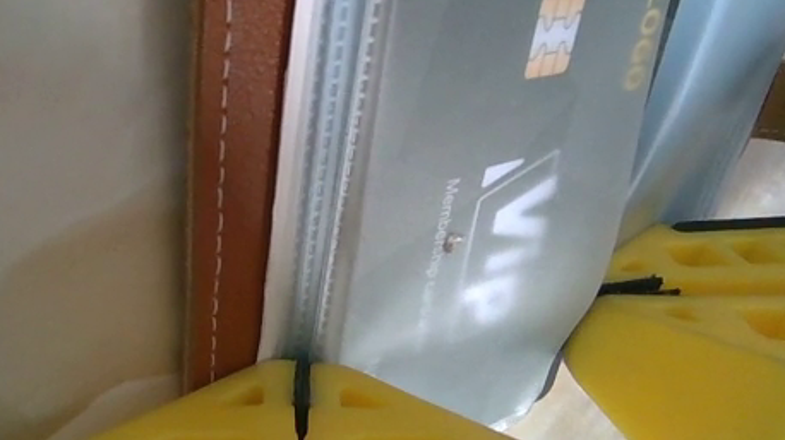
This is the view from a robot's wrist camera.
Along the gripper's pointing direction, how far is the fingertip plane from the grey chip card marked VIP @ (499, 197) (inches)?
0.5 in
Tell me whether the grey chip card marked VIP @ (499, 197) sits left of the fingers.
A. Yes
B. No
B
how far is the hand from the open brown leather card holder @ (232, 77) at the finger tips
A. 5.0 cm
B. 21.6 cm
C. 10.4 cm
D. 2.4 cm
A
